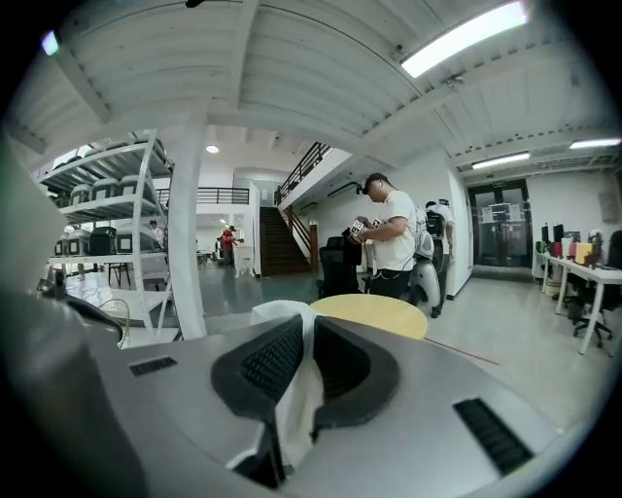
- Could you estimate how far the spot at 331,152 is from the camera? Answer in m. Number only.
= 2.89
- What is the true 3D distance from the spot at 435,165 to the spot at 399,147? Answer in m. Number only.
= 0.77
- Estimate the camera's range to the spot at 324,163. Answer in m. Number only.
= 3.23
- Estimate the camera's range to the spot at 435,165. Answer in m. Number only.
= 2.05
